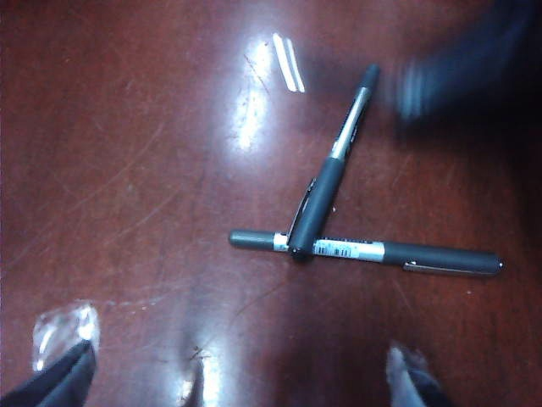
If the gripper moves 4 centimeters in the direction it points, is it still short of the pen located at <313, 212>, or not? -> yep
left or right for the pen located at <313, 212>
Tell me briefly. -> Right, judging by the image.
